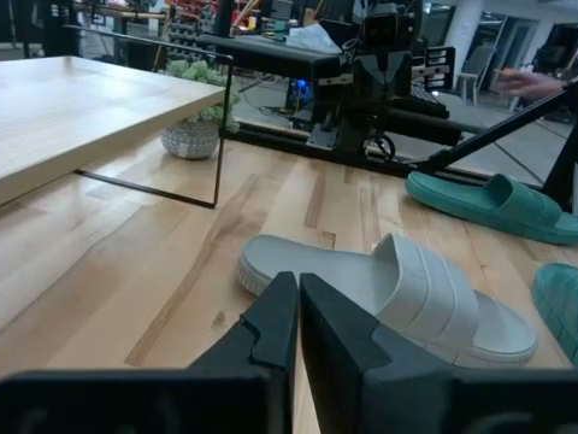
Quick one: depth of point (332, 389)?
Maybe 0.074 m.
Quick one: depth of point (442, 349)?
Maybe 0.295 m.
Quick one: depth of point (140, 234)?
Maybe 0.346 m.
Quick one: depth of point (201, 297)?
Maybe 0.293 m.
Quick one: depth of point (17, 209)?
Maybe 0.356 m.
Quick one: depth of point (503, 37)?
Maybe 3.208 m.
